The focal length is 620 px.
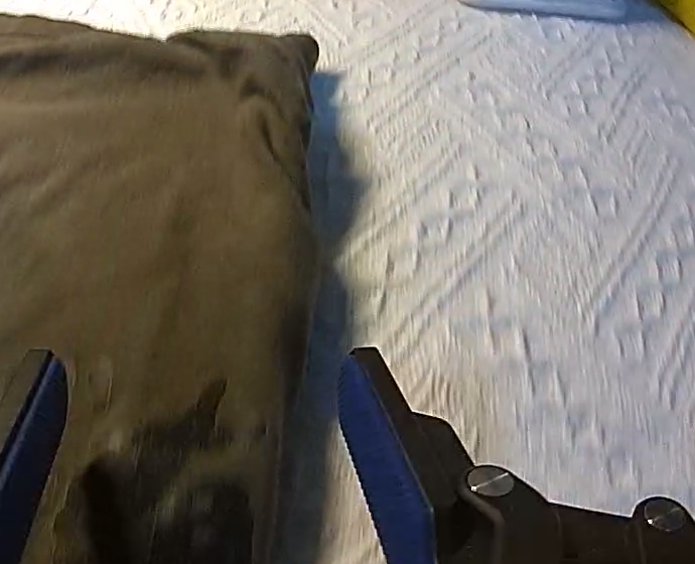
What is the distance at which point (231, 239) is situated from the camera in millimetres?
165

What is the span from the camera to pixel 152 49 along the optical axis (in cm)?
20.8

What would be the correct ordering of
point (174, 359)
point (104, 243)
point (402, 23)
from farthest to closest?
point (402, 23), point (104, 243), point (174, 359)

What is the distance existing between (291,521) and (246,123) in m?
0.120

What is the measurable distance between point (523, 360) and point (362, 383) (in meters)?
0.073

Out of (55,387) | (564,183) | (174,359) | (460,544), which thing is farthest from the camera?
(564,183)

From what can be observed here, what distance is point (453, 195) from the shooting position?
0.202 meters

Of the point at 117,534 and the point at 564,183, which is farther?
the point at 564,183

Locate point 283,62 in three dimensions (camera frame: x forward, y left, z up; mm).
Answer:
(203, 20, 74)

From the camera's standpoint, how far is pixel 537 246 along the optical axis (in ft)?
0.626

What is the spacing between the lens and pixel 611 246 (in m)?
0.191

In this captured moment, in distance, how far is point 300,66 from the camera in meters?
0.207

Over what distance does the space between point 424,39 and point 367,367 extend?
18.8 centimetres

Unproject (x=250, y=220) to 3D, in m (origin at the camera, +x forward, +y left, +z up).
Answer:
(0.168, 0.026, 0.017)

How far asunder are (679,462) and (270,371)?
0.376 feet

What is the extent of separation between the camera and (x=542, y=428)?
156mm

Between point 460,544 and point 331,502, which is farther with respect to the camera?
point 331,502

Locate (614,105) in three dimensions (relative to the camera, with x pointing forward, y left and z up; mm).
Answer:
(234, -113, 67)

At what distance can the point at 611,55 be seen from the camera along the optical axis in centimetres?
25.4

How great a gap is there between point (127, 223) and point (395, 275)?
0.261 feet

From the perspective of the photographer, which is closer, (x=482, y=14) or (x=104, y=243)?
(x=104, y=243)

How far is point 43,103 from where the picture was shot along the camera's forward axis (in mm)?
198

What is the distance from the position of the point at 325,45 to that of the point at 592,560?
22.6 centimetres
